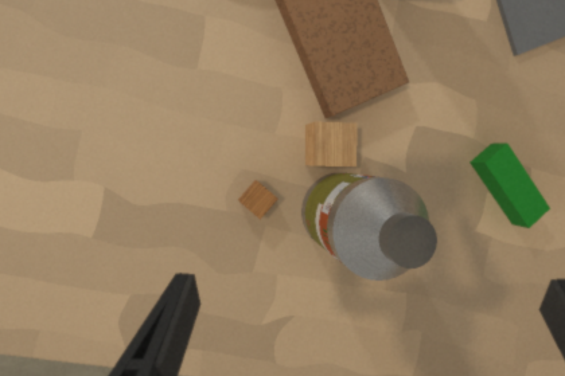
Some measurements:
**Should the hand be moved left or right to match up with the tile located at (536, 2)? Use a full sentence.**
The lateral correction needed for the tile located at (536, 2) is to the right.

**How should I move, left or right, to get my gripper in line with the block located at (510, 184)? Use a full sentence.**
Relative to the end effector, the block located at (510, 184) falls on the right.

**aligned with the block located at (331, 144) within 4cm? (yes/no)**
no

